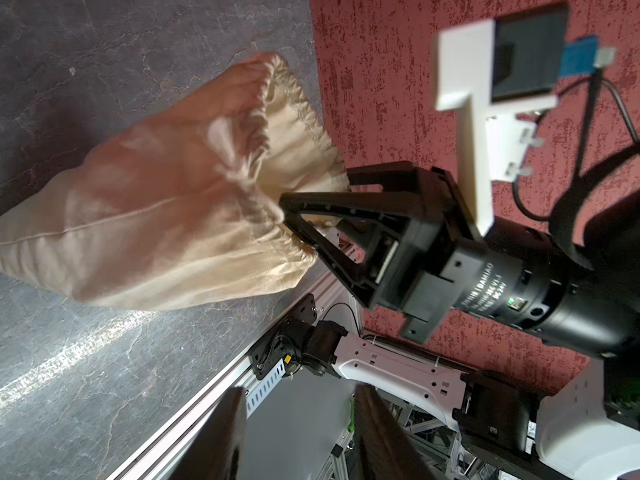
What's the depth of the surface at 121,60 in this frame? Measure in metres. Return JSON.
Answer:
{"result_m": 0.312}
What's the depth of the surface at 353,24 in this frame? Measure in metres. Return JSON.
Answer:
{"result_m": 0.596}
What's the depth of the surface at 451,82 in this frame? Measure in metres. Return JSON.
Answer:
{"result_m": 0.134}
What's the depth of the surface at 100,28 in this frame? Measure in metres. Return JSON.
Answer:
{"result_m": 0.292}
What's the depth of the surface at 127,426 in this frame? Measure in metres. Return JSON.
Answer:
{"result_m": 0.363}
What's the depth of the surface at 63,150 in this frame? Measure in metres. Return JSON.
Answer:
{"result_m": 0.278}
